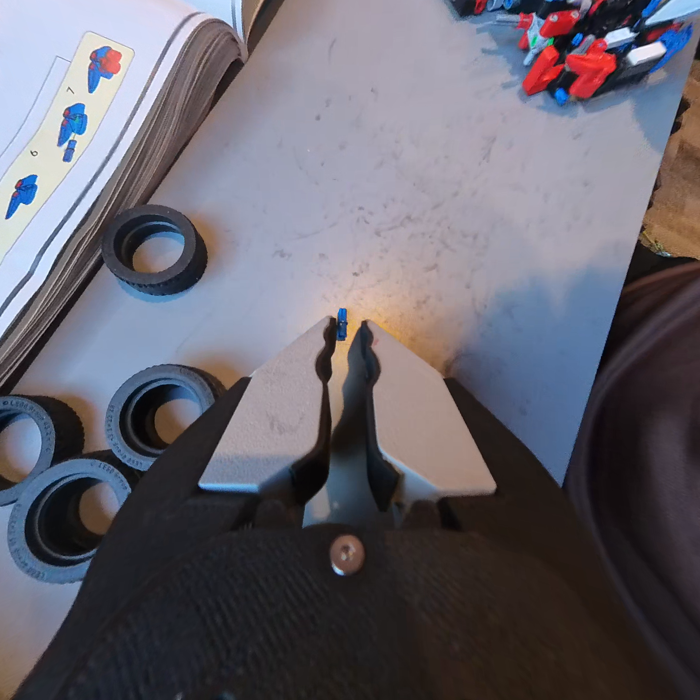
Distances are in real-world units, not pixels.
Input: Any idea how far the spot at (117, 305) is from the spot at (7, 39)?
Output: Around 13.5 cm.
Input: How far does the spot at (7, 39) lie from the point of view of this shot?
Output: It's roughly 14.0 cm from the lens.
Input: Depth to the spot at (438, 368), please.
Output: I'd estimate 15.7 cm.
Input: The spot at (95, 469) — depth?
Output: 11.1 cm.
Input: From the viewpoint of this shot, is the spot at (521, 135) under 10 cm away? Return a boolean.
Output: false
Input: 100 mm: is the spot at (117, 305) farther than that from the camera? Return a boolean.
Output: true
